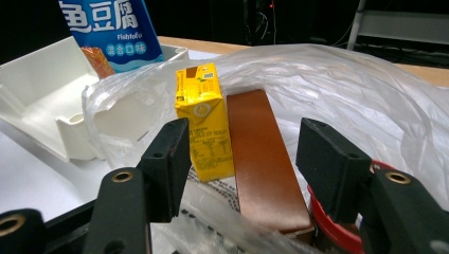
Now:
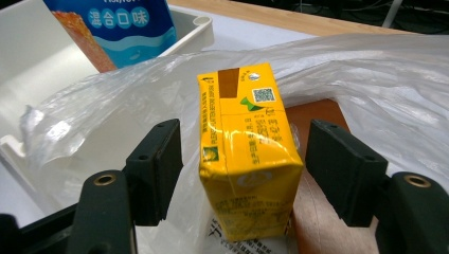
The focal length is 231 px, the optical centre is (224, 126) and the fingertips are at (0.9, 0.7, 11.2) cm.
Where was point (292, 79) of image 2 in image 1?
[233, 76]
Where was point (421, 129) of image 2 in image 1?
[315, 102]
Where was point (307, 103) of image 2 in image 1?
[247, 92]
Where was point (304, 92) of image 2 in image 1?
[241, 84]
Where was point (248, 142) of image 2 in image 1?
[198, 92]
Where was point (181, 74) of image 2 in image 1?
[166, 75]
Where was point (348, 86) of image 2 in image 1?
[267, 79]
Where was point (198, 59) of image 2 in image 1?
[176, 64]
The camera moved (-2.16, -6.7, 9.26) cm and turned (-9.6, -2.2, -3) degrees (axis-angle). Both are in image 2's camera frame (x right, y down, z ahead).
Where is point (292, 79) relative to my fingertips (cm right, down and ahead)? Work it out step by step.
Match in image 1: (233, 76)
Lens distortion: small
Corrected for the turn = (233, 76) rotated by (9.6, 2.2, 3) degrees = (246, 34)
Parallax in x = 246 - 292 = -46 px
Pixels from centre = 246 - 224 = 22 px
Depth = (focal length * move right - pixels from centre * move ahead) / parallax = (231 * (-2.16) - 22 * 9.26) / (-46) = (-498.96 - 203.72) / (-46) = -702.68 / (-46) = 15.3 cm
Right of the camera = (x - centre x) * depth / focal length = (292 - 224) * 15.3 / 231 = 4.5 cm
Down from the camera = (y - centre y) * depth / focal length = (79 - 126) * 15.3 / 231 = -3.1 cm
Offset = (right, down, depth) - fingertips = (4.5, -3.1, 15.3) - (0.9, 0.7, 11.2) = (3.6, -3.8, 4.1) cm
Between the fingers? no
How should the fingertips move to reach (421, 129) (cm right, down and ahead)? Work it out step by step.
Match in image 1: (315, 102)
Lens distortion: small
Corrected for the turn = (315, 102) rotated by (9.6, 2.2, 3) degrees = (331, 66)
Parallax in x = 331 - 421 = -90 px
Pixels from centre = 331 - 224 = 107 px
Depth = (focal length * move right - pixels from centre * move ahead) / parallax = (231 * (-2.16) - 107 * 9.26) / (-90) = (-498.96 - 990.82) / (-90) = -1489.78 / (-90) = 16.6 cm
Right of the camera ≈ 14.4 cm
Down from the camera ≈ 0.2 cm
Offset = (right, down, depth) - fingertips = (14.4, 0.2, 16.6) - (0.9, 0.7, 11.2) = (13.5, -0.5, 5.4) cm
Between the fingers? no
